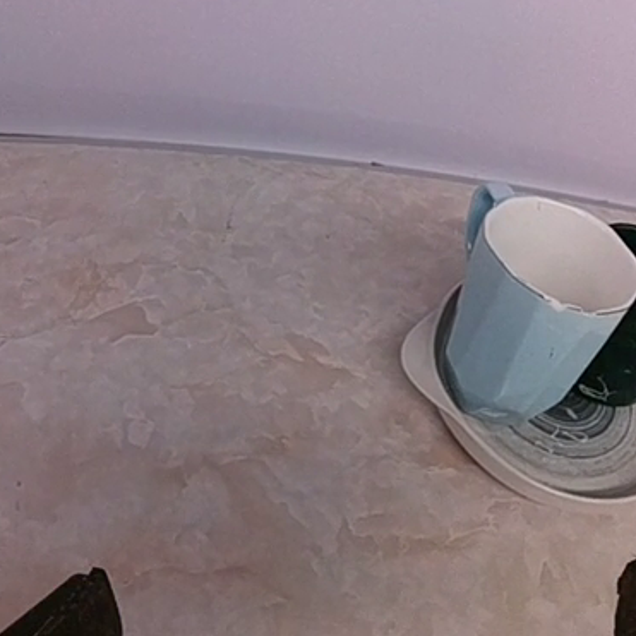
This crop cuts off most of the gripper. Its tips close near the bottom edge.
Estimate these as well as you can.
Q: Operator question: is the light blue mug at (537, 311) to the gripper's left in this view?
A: no
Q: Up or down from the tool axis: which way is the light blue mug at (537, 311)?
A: down
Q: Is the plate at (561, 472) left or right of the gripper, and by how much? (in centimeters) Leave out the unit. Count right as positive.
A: 11.6
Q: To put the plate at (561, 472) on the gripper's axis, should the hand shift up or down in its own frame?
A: down
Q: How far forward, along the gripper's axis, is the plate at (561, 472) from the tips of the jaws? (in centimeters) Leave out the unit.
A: 18.8
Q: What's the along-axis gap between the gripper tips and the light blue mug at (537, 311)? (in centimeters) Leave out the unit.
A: 16.7
